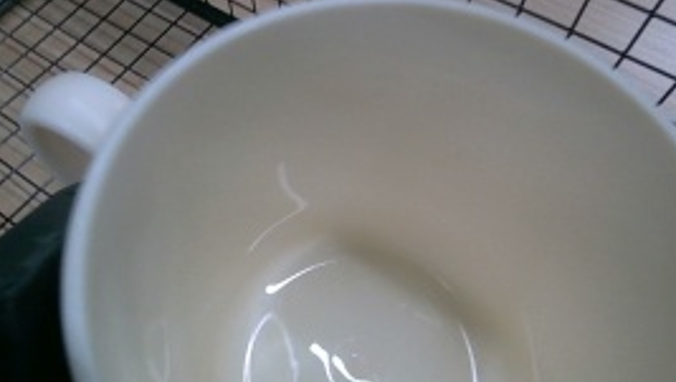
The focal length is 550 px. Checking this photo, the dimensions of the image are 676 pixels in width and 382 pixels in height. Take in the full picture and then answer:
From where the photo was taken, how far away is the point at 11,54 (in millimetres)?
208

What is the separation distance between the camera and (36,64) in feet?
0.675

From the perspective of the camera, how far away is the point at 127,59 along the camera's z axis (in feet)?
0.677

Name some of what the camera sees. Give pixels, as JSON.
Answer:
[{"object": "cup", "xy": [406, 239]}]

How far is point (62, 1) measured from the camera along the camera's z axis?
22.0 centimetres

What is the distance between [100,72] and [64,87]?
135mm

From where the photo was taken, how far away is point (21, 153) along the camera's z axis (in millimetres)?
188

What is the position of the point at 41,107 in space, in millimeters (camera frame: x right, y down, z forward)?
(-44, -12, 81)

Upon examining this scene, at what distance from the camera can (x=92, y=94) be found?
8.2cm

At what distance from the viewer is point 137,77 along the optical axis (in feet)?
0.662

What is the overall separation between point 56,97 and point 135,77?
0.129 m

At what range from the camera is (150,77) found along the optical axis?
20.1 centimetres

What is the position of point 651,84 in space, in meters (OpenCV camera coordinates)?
(0.115, -0.039, 0.201)
